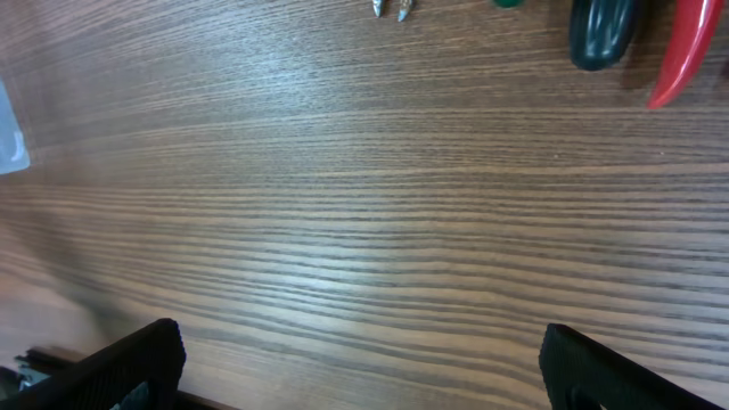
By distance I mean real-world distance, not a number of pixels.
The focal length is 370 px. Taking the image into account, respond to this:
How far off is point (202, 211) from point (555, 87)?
9.73 inches

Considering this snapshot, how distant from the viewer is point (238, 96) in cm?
23.8

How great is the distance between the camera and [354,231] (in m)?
0.233

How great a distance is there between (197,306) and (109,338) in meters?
0.166

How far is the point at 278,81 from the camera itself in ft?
0.732

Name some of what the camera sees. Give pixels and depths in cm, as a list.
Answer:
- red handle [684, 51]: 13.3 cm
- black handle [600, 29]: 13.9 cm

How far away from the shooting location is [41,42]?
0.301 meters

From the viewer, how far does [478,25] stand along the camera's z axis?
0.564 ft

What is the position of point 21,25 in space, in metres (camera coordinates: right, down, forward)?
(-0.282, -0.148, 0.305)

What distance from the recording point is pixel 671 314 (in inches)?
6.87

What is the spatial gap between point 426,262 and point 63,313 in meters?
0.451

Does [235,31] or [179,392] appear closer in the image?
[235,31]

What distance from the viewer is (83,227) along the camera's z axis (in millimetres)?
357

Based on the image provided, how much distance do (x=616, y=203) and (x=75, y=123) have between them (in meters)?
0.398

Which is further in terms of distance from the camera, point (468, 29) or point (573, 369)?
point (468, 29)

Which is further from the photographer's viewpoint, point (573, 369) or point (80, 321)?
point (80, 321)

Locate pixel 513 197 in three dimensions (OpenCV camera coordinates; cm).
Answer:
(7.7, -0.3, 18.8)

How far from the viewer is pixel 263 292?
28.2cm
